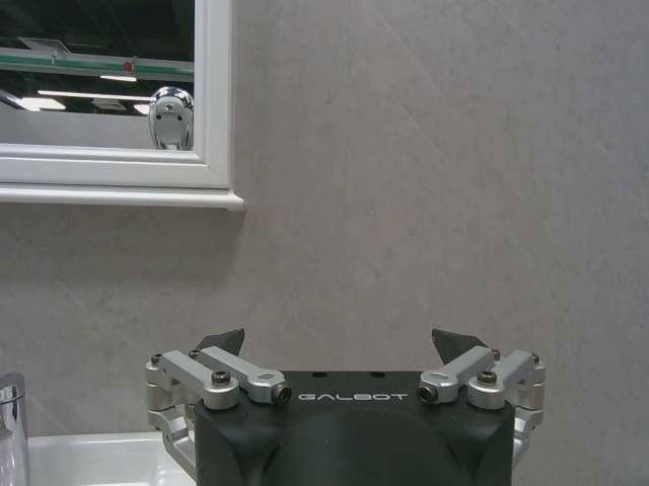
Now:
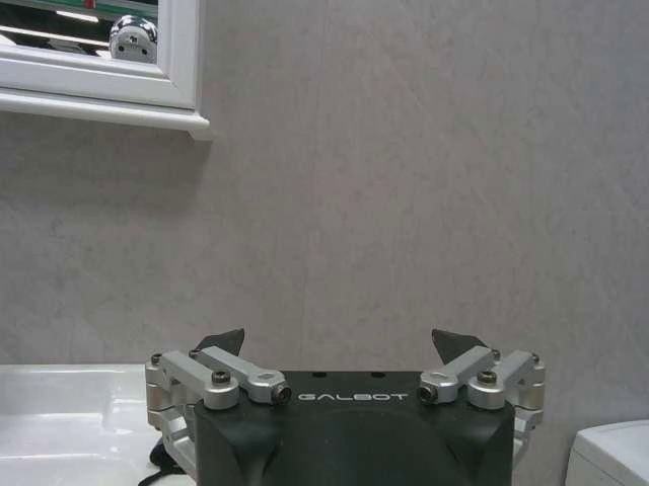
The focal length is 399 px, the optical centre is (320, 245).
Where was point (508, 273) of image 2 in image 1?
[552, 321]
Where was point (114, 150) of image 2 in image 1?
[155, 226]
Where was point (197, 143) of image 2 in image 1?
[232, 213]
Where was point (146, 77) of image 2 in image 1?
[184, 165]
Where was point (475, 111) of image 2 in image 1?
[502, 161]
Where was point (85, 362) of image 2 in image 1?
[133, 430]
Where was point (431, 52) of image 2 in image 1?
[454, 108]
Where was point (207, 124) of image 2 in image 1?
[241, 201]
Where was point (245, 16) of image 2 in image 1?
[272, 93]
